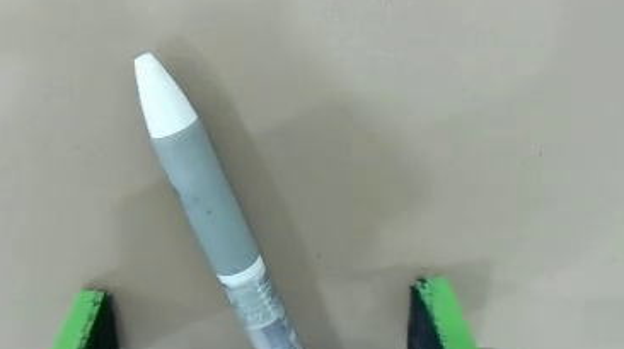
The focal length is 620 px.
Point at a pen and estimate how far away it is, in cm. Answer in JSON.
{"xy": [188, 162], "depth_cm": 12.5}
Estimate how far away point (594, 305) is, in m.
0.15
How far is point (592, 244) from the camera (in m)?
0.15
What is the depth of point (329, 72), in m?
0.13
